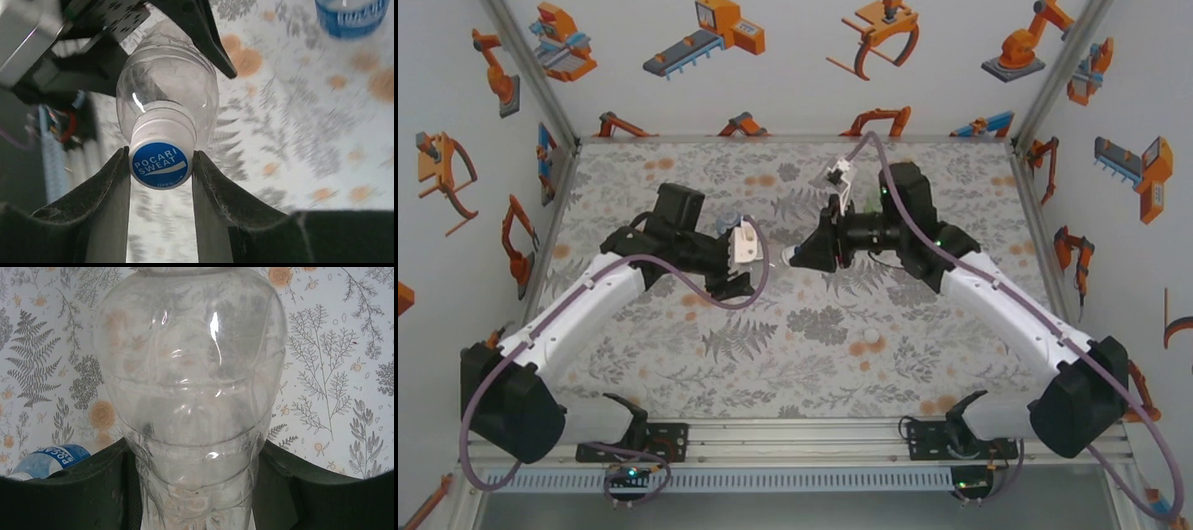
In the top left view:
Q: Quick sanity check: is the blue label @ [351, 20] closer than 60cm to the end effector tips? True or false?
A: True
